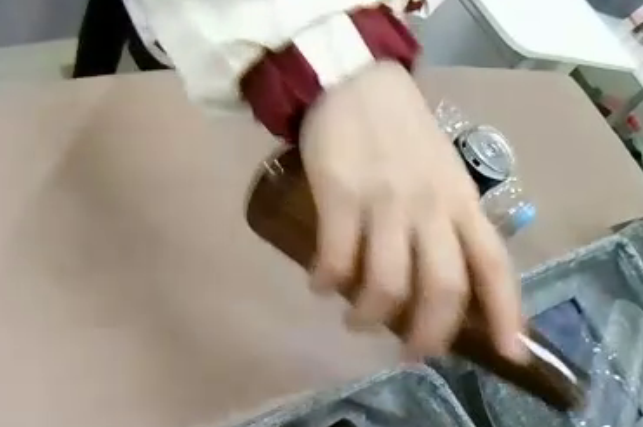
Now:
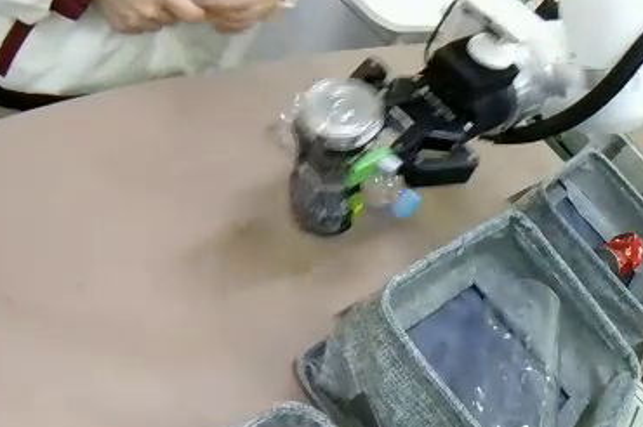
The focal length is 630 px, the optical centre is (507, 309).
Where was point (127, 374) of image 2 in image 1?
[265, 316]
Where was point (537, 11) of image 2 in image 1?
out of view
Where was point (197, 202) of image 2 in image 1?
hidden
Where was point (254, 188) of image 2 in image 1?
hidden
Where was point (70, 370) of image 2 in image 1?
[214, 302]
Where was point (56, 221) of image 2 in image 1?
[215, 171]
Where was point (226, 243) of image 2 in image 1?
hidden
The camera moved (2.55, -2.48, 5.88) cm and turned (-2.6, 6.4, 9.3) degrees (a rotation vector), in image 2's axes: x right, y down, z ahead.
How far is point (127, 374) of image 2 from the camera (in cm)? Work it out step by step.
Same point in image 1: (265, 316)
Lens distortion: too large to triangulate
Depth by eye ≈ 36.6 cm
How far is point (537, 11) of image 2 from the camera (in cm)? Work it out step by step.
Same point in image 1: out of view, so can't triangulate
Depth by eye ≈ 165.6 cm
